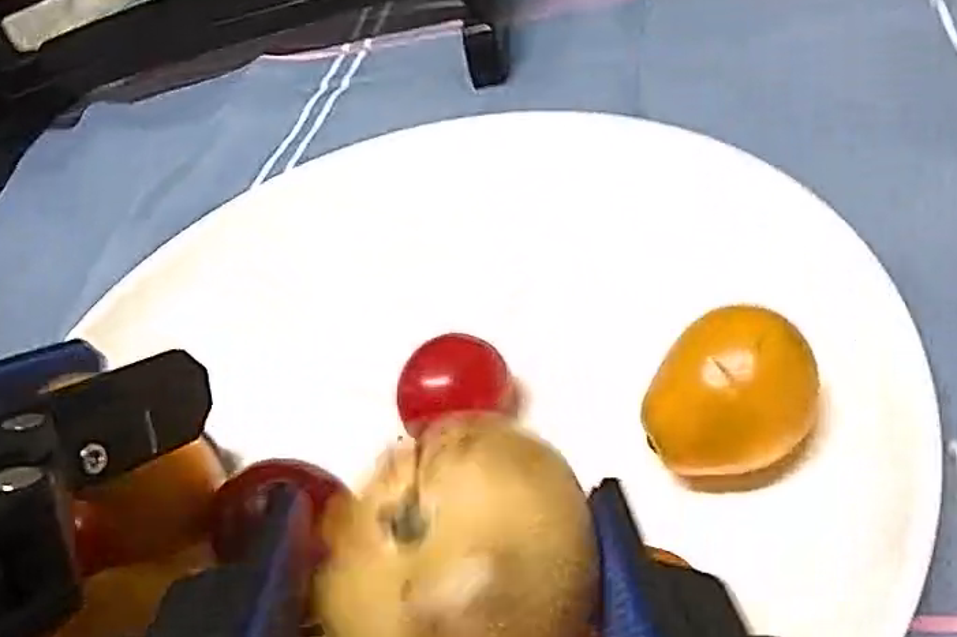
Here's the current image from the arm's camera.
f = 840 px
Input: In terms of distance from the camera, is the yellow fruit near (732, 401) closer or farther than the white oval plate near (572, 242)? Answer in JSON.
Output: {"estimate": "closer"}
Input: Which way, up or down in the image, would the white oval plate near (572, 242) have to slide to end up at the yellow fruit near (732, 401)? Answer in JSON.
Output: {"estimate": "down"}
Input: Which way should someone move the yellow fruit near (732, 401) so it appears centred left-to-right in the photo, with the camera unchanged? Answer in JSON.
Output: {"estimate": "left"}
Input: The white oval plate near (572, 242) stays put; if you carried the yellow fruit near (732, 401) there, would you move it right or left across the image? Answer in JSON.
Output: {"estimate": "left"}
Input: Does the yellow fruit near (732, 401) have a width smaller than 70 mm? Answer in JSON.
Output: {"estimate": true}
